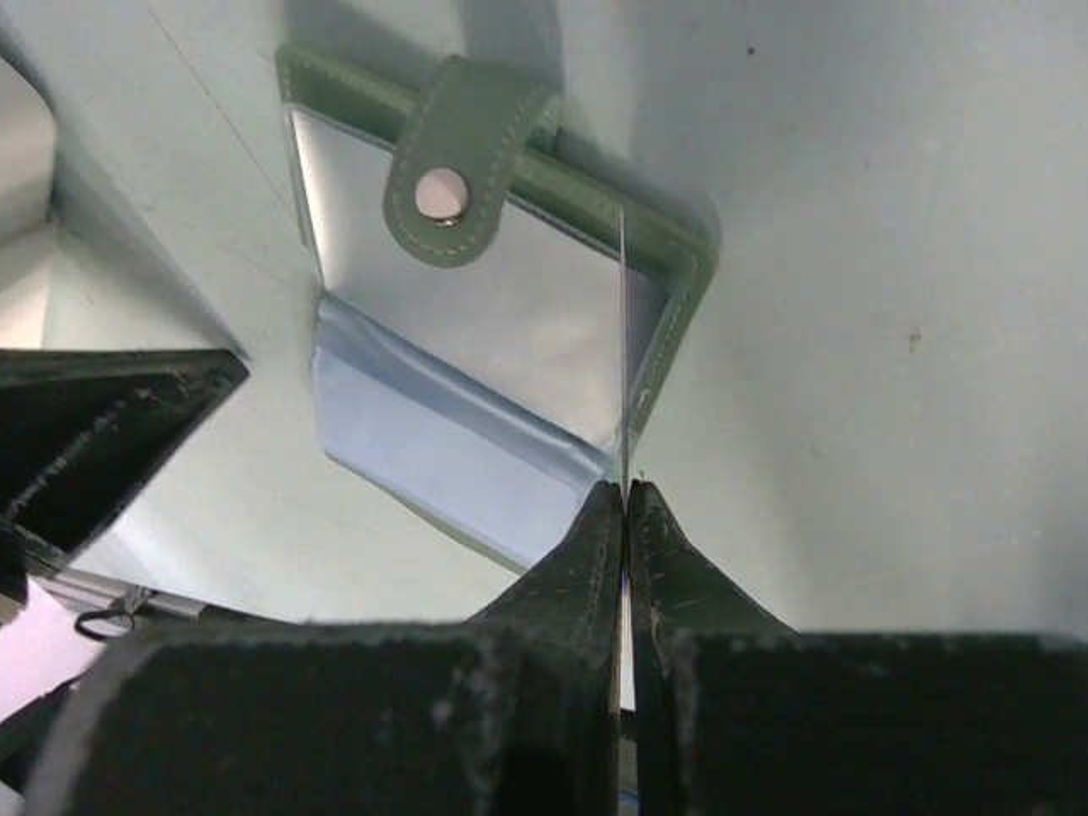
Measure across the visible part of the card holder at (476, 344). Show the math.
Real size: about 10.7 cm
Opposite edges: (295, 179), (650, 409)
Apparent size = sqrt((650 - 295)^2 + (409 - 179)^2) = 423 px
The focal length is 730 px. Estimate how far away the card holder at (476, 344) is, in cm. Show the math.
Depth = focal length * real size / apparent size = 730 * 10.7 / 423 = 18.5 cm
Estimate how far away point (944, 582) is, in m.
0.18
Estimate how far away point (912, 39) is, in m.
0.11
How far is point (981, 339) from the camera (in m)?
0.13
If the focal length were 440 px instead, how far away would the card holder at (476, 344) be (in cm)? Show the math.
Depth = focal length * real size / apparent size = 440 * 10.7 / 423 = 11.1 cm
